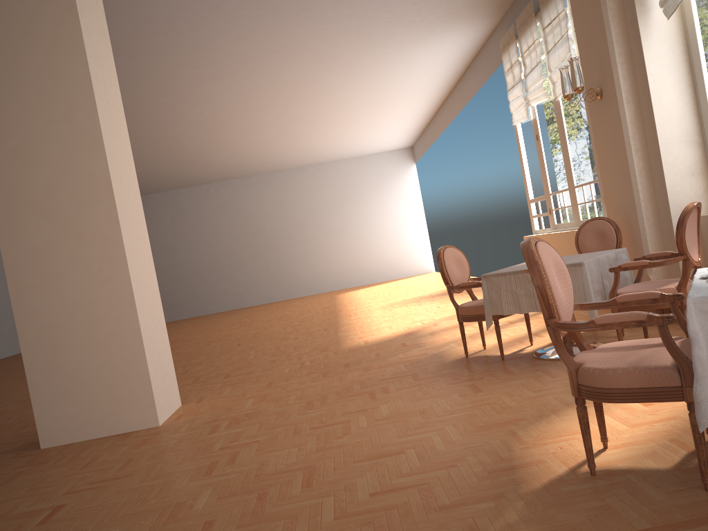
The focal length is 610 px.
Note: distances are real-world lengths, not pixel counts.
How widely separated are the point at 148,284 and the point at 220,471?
2.19 meters

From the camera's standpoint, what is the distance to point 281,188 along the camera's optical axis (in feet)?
62.7

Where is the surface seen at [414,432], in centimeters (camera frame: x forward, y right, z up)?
(328, 32, -85)

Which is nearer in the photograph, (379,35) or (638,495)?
(638,495)

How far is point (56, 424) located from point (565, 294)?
3853 mm

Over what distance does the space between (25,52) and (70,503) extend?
3.24 m

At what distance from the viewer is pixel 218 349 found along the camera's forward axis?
8.94 metres

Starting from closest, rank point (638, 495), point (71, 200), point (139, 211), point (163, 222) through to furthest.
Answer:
point (638, 495), point (71, 200), point (139, 211), point (163, 222)

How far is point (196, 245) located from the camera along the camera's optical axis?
62.6ft

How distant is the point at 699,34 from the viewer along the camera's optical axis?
179 inches

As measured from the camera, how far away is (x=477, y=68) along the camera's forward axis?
35.0ft

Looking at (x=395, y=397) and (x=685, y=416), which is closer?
(x=685, y=416)

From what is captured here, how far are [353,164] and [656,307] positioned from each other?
52.1ft

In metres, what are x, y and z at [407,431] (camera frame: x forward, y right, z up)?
(3.32, 0.29, -0.86)

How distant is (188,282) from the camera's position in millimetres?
19095

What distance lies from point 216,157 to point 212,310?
5724 millimetres

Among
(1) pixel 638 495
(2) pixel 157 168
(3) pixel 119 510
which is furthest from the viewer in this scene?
(2) pixel 157 168

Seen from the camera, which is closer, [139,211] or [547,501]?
[547,501]

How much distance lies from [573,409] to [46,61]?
169 inches

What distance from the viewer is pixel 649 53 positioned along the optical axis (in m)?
4.69

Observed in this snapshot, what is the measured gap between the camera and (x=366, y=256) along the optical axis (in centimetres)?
1925

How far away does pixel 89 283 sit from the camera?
4544 mm

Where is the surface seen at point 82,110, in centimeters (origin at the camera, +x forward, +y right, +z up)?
(451, -200, 120)
